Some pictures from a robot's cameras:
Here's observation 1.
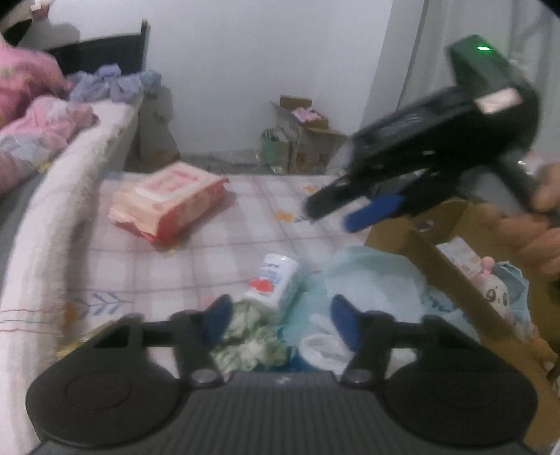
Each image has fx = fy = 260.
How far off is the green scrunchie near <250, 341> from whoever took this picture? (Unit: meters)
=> I'd say 0.221 m.
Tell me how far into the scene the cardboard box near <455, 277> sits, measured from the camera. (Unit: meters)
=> Around 0.221 m.
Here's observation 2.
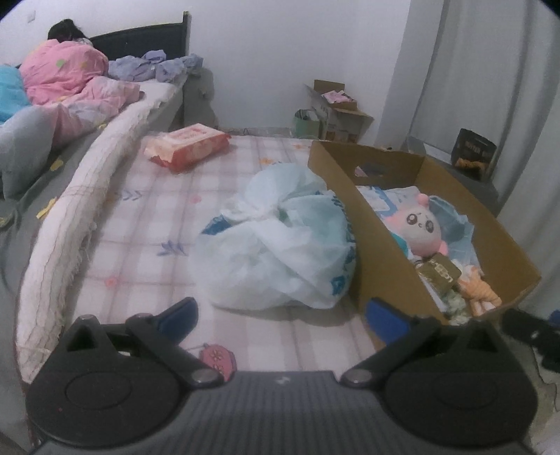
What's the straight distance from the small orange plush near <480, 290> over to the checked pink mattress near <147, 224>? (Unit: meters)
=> They're about 0.547 m apart.
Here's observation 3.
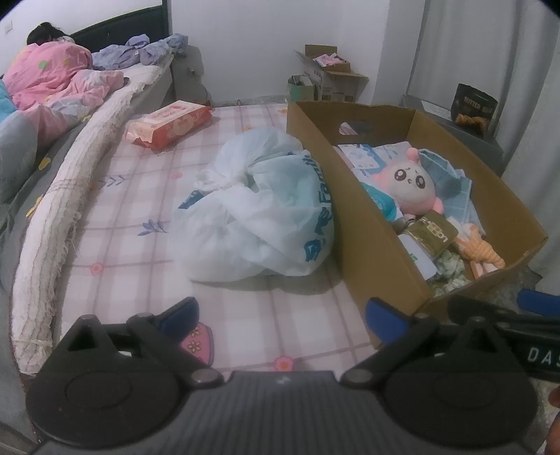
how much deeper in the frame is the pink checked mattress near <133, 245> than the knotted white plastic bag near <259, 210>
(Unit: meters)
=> Estimated 0.085 m.
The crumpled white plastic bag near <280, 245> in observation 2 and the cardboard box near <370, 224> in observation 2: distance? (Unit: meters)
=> That's roughly 0.111 m.
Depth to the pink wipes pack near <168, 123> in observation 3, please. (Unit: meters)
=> It's about 0.476 m away.
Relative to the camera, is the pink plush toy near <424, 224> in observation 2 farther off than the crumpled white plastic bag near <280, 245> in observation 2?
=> Yes.
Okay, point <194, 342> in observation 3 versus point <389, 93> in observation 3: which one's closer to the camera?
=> Should be point <194, 342> in observation 3.
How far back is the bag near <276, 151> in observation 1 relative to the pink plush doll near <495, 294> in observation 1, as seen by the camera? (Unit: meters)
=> That's about 1.384 m.
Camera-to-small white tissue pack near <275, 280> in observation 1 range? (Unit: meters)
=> Depth: 0.261 m.
